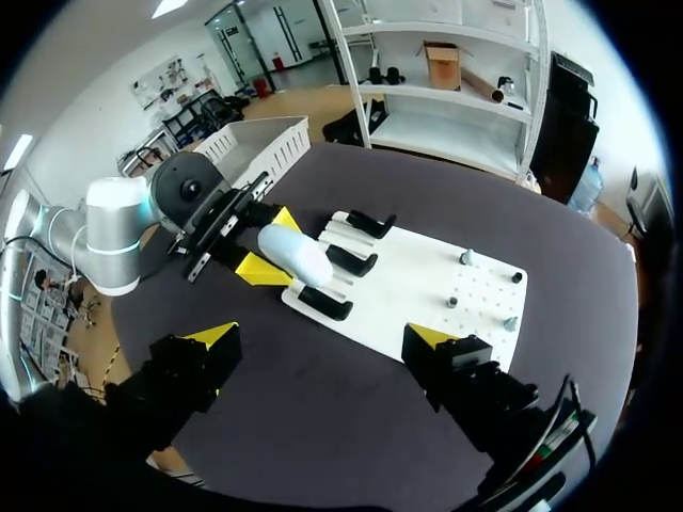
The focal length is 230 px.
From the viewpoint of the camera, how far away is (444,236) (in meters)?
0.282

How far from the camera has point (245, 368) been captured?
25.2cm

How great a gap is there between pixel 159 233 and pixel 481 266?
70.0 centimetres

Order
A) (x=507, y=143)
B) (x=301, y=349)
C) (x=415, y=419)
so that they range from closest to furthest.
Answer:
(x=415, y=419) → (x=301, y=349) → (x=507, y=143)

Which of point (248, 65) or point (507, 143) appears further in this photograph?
point (248, 65)

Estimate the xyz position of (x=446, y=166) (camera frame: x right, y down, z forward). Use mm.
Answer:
(215, -149, 351)

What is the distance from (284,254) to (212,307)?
0.840ft

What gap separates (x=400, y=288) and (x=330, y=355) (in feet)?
0.372

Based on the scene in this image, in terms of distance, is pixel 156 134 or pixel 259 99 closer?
pixel 156 134

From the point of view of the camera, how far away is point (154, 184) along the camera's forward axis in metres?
0.156

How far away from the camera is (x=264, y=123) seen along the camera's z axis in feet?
1.700

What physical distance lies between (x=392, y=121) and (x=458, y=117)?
55.6cm

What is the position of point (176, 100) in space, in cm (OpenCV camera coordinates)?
(-275.8, -270.0, 274.2)

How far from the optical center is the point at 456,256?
254mm

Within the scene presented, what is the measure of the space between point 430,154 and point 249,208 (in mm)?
1453

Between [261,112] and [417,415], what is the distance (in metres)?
3.817

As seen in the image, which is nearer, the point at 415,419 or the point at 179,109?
the point at 415,419

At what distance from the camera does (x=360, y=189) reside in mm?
371

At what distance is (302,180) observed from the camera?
427 millimetres

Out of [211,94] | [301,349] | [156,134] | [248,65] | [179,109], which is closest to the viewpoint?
[301,349]

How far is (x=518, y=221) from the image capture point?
0.837 feet

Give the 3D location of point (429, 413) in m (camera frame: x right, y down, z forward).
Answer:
(0.107, 0.173, 0.172)

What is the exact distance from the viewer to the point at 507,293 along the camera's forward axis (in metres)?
0.207
